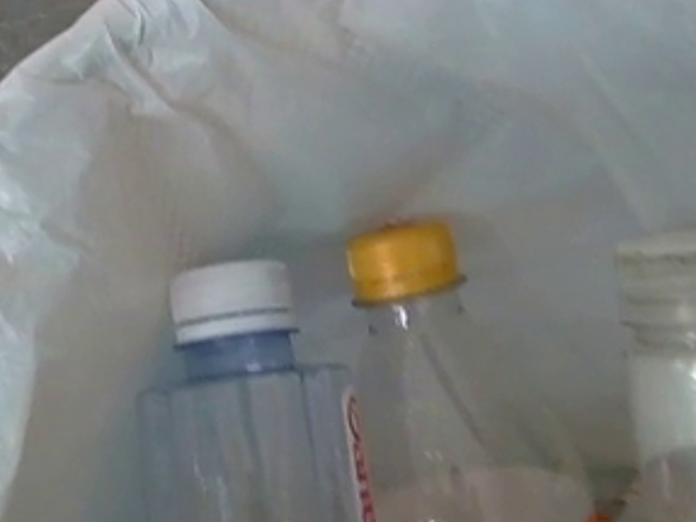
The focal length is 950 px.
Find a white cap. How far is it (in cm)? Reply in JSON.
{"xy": [224, 297], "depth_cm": 23.8}
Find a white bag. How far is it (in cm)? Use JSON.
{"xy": [580, 35], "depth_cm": 20.3}
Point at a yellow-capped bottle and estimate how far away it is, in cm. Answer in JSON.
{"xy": [483, 508], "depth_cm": 24.6}
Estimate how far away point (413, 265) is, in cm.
25.6
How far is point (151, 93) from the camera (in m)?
0.21
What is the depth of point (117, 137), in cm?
20.7
